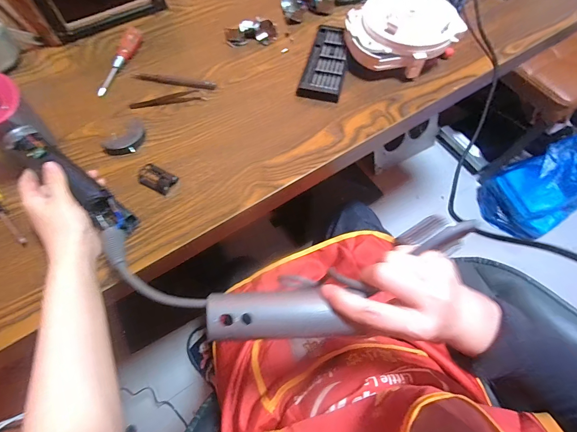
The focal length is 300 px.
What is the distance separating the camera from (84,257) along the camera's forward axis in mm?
304

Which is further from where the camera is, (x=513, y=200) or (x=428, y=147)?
(x=428, y=147)

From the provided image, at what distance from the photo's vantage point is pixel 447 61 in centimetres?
49.9

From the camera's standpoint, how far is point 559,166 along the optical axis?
993 millimetres

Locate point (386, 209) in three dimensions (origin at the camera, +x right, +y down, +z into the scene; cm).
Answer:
(39.9, -2.6, 124.5)

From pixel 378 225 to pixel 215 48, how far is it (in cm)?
45.0

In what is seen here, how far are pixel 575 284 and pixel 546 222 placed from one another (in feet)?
1.035

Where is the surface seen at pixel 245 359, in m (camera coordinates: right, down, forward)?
(-0.072, 0.239, 0.493)

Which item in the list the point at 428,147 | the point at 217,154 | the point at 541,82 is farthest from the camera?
the point at 428,147

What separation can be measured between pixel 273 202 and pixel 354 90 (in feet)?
0.700

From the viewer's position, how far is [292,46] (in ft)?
1.689

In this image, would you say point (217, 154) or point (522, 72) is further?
point (522, 72)

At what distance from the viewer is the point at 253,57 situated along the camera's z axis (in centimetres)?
50.4

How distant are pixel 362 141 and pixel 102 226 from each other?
34.6 cm

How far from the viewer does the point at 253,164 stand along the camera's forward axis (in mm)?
408

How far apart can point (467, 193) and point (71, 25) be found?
1397mm

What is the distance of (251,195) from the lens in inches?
15.20

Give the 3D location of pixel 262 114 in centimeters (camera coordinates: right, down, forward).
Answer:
(-3.8, -14.8, 44.6)

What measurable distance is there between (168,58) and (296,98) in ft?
0.725

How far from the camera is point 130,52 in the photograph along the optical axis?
1.588ft

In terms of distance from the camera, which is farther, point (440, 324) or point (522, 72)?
point (522, 72)

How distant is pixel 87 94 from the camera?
45.2cm

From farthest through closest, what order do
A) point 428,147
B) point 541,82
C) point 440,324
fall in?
point 428,147 → point 541,82 → point 440,324
